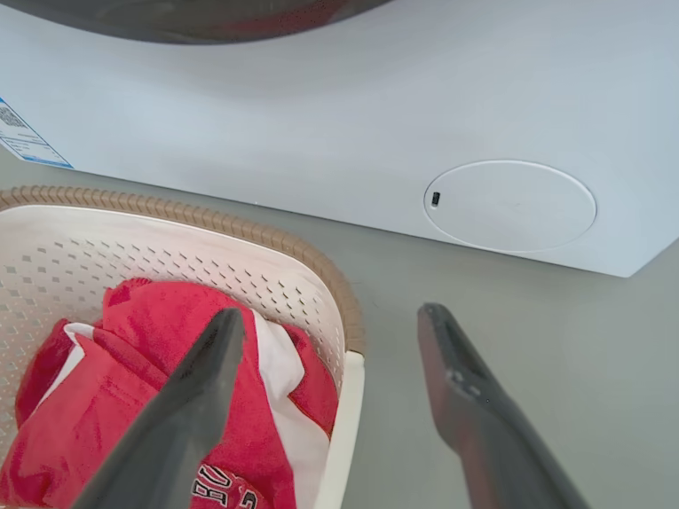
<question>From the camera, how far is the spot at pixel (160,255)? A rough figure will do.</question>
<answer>0.30 meters.</answer>
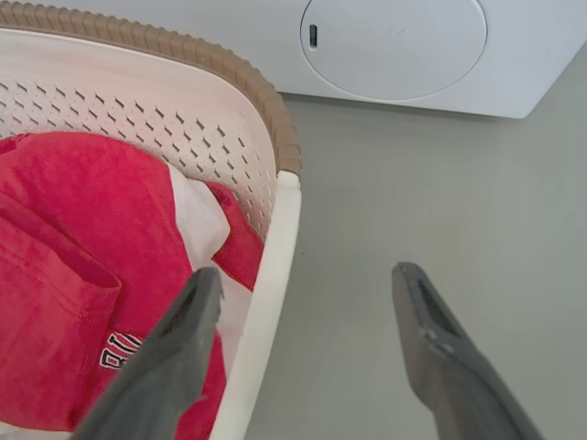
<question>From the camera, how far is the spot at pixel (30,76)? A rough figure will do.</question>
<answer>0.24 meters.</answer>
